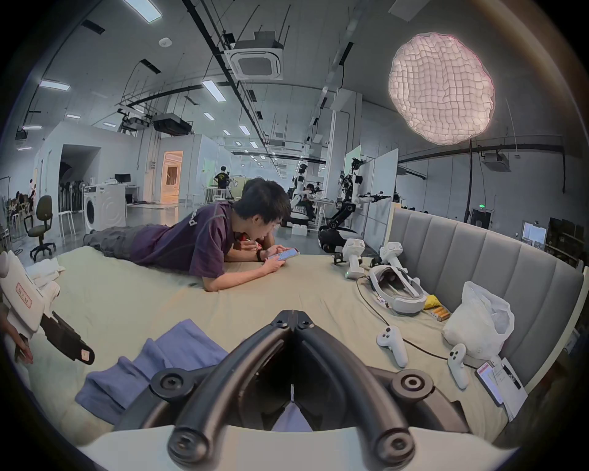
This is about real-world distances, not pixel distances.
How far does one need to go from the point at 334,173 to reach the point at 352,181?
11.232 feet

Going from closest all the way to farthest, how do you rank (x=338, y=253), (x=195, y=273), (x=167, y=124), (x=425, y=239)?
(x=195, y=273) < (x=425, y=239) < (x=338, y=253) < (x=167, y=124)

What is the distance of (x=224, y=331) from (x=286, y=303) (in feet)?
0.74

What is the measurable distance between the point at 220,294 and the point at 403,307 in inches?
24.35

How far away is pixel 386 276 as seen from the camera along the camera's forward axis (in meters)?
0.73

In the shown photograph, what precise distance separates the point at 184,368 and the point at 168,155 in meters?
8.30

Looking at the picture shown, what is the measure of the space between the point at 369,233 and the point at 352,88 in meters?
5.27

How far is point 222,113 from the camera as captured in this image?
5623 mm

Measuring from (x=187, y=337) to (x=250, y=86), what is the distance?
7.52 meters

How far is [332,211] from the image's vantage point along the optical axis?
187.97 inches

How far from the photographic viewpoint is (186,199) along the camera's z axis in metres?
5.56

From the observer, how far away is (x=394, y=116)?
5.35 metres

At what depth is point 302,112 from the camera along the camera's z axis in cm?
614.0

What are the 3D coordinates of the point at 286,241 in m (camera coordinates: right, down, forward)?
(-0.138, 0.093, 3.049)

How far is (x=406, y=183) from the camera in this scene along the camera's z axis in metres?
7.39

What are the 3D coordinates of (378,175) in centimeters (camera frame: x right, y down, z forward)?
(153.9, -110.1, 284.4)

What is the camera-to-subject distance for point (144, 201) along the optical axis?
508.7 centimetres

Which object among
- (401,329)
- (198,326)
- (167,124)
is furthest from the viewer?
(167,124)

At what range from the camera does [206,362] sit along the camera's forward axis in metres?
0.27

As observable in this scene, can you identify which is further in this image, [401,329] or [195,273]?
[195,273]

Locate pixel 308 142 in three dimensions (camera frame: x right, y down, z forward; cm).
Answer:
(59.7, -408.1, 693.4)

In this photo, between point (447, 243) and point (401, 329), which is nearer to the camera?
point (401, 329)

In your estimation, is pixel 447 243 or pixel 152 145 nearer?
pixel 447 243
